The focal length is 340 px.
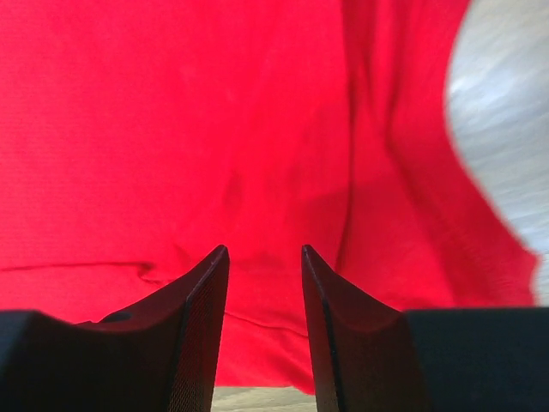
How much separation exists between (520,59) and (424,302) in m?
0.126

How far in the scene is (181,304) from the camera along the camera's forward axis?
0.083 meters

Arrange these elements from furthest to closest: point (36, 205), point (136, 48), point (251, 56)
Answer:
point (36, 205), point (136, 48), point (251, 56)

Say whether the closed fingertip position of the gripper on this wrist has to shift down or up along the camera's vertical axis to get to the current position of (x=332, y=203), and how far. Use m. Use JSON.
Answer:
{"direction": "up", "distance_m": 0.022}

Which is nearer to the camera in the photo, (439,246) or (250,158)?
(439,246)

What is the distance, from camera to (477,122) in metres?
0.161

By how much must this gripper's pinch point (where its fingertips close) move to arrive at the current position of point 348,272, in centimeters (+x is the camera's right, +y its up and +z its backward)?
(4.8, -1.8, -4.6)

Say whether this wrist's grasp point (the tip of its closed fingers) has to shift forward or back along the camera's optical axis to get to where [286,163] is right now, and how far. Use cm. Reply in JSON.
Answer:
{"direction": "forward", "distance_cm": 4.4}

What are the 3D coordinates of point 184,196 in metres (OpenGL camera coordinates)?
(-0.061, 0.008, -0.223)

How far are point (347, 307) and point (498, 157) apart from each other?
13.2 centimetres

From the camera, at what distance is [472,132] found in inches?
6.41

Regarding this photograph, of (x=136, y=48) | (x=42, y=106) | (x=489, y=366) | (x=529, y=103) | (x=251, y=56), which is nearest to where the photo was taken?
(x=489, y=366)

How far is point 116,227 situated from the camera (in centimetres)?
25.1

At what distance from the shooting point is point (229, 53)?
0.629ft

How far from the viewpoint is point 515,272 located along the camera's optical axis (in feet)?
0.527

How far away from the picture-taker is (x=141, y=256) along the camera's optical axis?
24.9 centimetres

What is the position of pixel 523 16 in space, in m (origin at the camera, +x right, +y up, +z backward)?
(0.108, 0.084, -0.146)

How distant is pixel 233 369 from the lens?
0.765ft

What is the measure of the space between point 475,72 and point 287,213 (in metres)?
0.118

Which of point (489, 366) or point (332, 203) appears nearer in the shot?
point (489, 366)

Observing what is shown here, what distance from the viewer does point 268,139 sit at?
0.194m

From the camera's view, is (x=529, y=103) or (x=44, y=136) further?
(x=44, y=136)

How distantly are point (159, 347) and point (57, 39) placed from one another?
0.830 feet

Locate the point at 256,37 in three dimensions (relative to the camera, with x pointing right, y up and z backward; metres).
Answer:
(-0.011, 0.094, -0.184)

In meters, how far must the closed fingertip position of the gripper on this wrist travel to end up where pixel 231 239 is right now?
0.073

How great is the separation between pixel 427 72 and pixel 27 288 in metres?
0.362

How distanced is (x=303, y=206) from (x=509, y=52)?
12.2 centimetres
